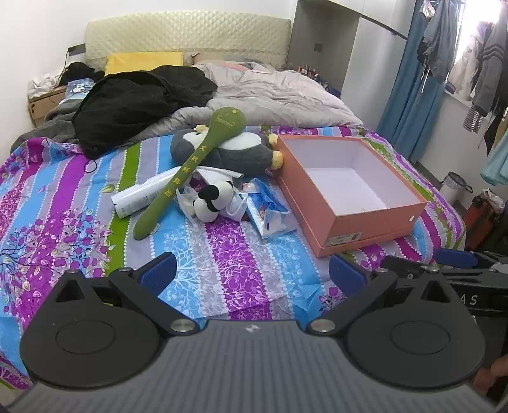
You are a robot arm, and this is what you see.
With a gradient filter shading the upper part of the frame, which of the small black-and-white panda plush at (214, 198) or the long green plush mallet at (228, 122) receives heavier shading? the long green plush mallet
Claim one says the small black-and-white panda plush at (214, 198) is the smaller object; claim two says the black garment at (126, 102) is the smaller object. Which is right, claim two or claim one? claim one
